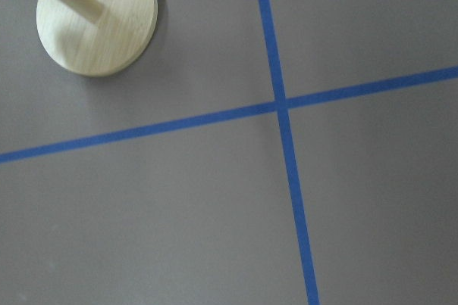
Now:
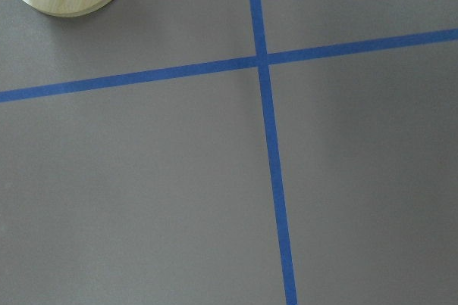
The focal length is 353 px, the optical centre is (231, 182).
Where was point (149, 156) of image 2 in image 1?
[177, 200]
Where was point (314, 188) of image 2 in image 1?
[337, 228]
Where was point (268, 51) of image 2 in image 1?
[287, 96]
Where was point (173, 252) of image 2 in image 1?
[203, 290]
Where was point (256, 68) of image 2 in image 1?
[276, 113]
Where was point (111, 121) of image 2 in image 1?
[142, 169]
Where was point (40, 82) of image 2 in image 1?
[78, 135]
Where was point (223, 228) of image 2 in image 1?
[249, 267]
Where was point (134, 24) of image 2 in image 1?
[159, 78]
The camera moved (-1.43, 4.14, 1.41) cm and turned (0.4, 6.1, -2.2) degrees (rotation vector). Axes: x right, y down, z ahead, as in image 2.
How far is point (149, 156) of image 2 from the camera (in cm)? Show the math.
Match in image 1: (177, 200)
Lens distortion: small
With the camera's turn undone = (177, 200) rotated by (-0.4, -6.1, 2.2) degrees = (137, 200)
Parallax in y = 200 − 156 = 44 px
Pixels from centre = 200 − 182 = 18 px
Depth = (focal length × move down − pixels from centre × move ahead) / parallax = (353 × 4.14 − 18 × 1.41) / 44 = (1461.42 − 25.38) / 44 = 1436.04 / 44 = 32.6 cm
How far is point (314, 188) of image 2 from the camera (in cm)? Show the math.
Match in image 1: (337, 228)
Lens distortion: small
With the camera's turn undone = (337, 228) rotated by (-0.4, -6.1, 2.2) degrees = (295, 233)
Parallax in y = 233 − 188 = 45 px
Pixels from centre = 233 − 182 = 51 px
Depth = (focal length × move down − pixels from centre × move ahead) / parallax = (353 × 4.14 − 51 × 1.41) / 45 = (1461.42 − 71.91) / 45 = 1389.51 / 45 = 30.9 cm
